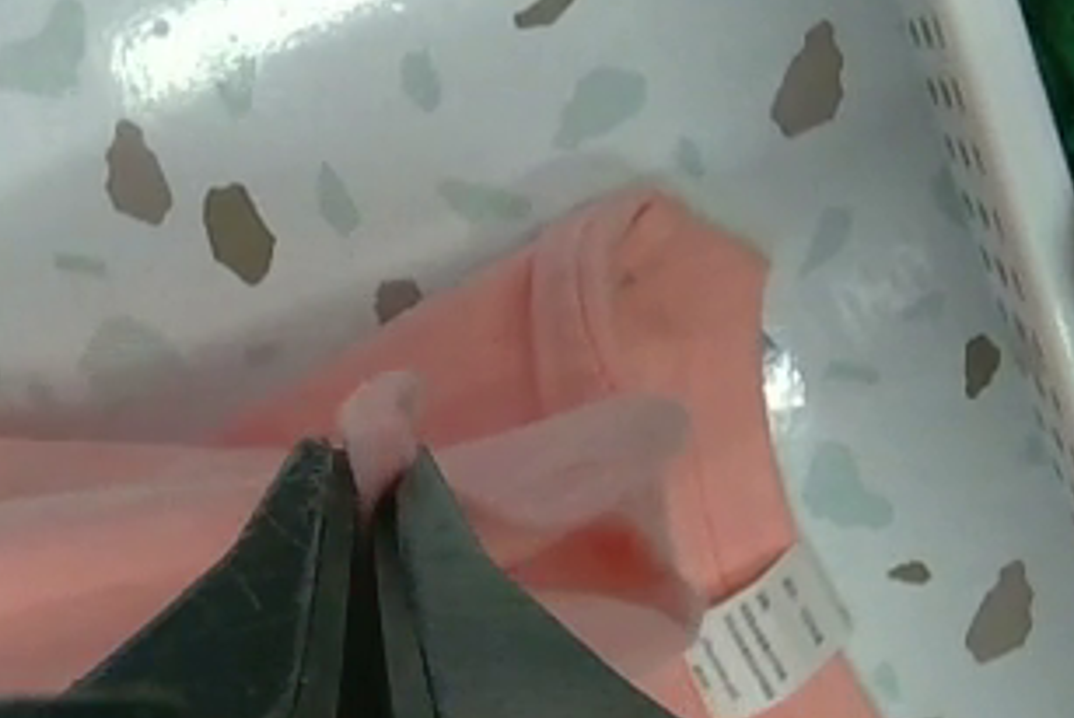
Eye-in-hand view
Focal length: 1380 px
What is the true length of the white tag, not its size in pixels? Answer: 0.035 m
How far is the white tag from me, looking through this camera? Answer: 0.280 m
